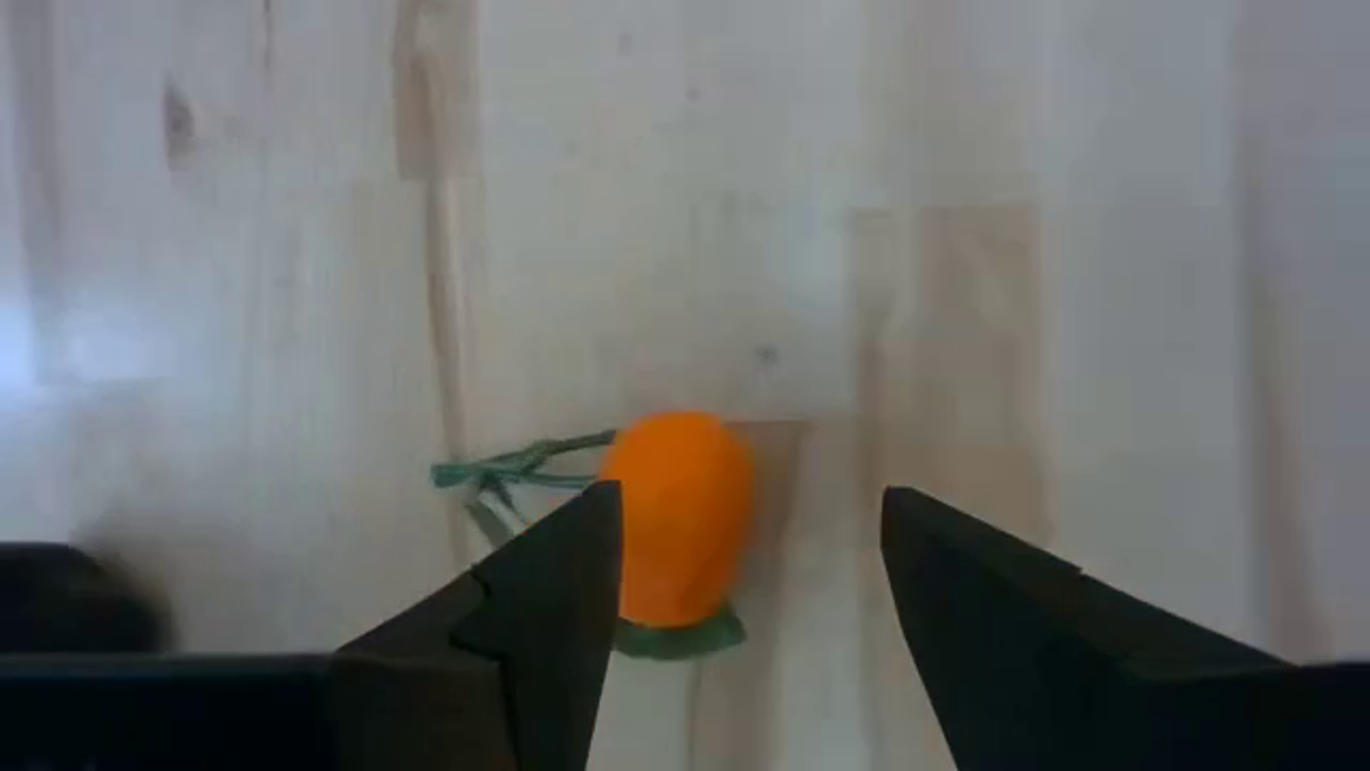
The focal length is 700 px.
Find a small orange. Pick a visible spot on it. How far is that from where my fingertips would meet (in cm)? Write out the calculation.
Where the fingertips would meet: at (755, 513), depth: about 11.0 cm
Small orange: at (677, 461), depth: about 13.9 cm
Ahead = object depth - fingertip depth = 13.9 - 11.0 = 2.9 cm
Right of the fingertips: about -1.3 cm
Down from the fingertips: about -0.5 cm
Straight-line distance = sqrt(ahead^2 + right^2 + down^2) = sqrt(2.9^2 + (-1.3)^2 + (-0.5)^2) = 3.2 cm
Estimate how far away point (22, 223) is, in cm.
18.5
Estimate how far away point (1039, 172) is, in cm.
15.8
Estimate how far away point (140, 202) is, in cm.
18.2
